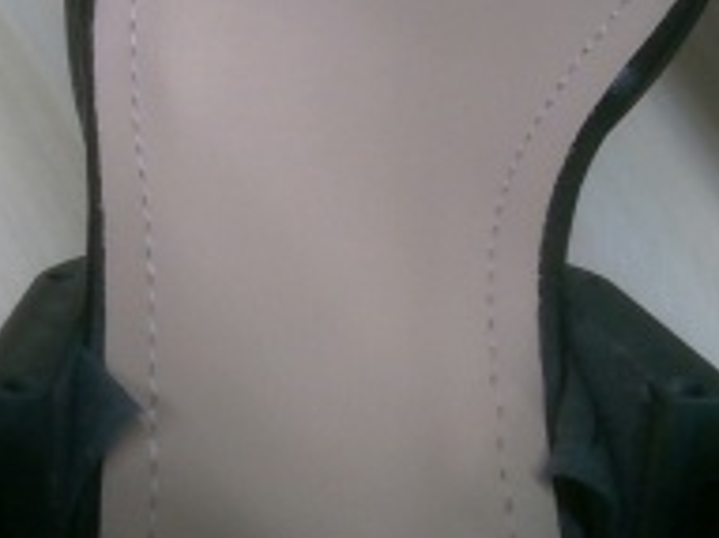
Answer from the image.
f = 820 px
1. what is distance of the beige insole near <325, 182> to the camera
Report lengths in centimeters.
8.7cm
2. Along the viewing direction, how far away is the spot at pixel <653, 163>, in centimeters?
17.8cm
3. depth of the spot at pixel <453, 415>
Report lengths in centimeters.
8.7cm
4. From this vantage point, how far off is the spot at pixel <107, 445>, in centimeters?
8.1cm
5. The spot at pixel <348, 524> is how far from the camera, in centimeters?
8.4cm
6. Guess how far the spot at pixel <103, 43> is from the lens. Report lengths in centimeters.
8.5cm
